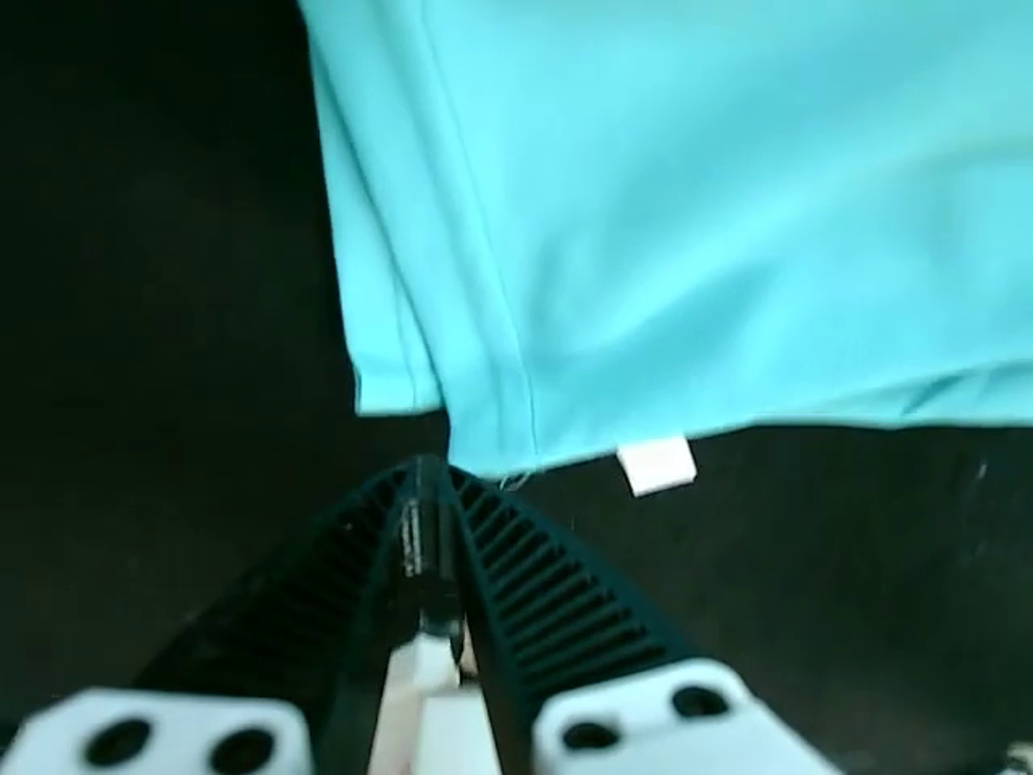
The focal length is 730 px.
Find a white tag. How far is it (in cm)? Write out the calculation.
Pixel: (657, 464)
Opposite edges: (625, 473), (692, 455)
Apparent size = √((692 − 625)² + (473 − 455)²) = 69 px
Physical size ≈ 1.7 cm
Depth = focal length × physical size ÷ apparent size = 730 × 1.7 ÷ 69 = 18.0 cm
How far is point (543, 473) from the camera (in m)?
0.186
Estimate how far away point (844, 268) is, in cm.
16.5
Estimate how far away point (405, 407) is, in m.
0.175
